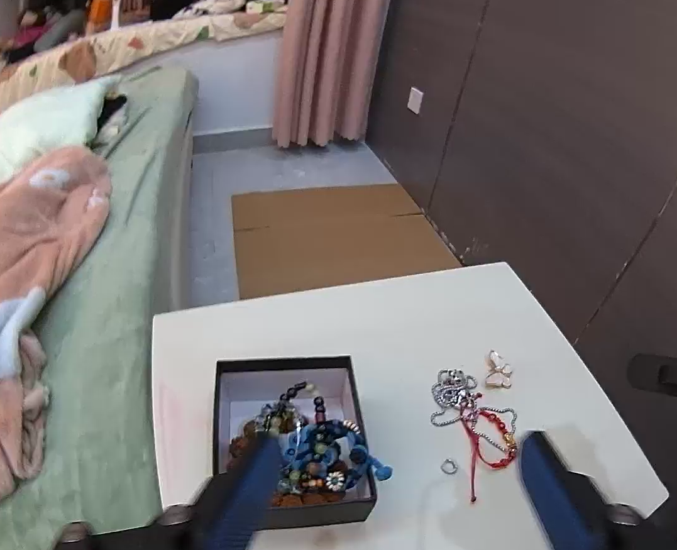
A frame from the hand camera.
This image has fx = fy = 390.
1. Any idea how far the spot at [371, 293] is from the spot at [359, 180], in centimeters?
123.3 cm
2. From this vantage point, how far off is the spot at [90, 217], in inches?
19.5 in
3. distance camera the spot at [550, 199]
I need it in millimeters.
809 mm
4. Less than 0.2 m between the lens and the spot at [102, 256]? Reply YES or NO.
NO
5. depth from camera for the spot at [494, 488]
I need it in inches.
10.5 in
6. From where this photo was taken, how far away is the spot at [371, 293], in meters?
0.434 m
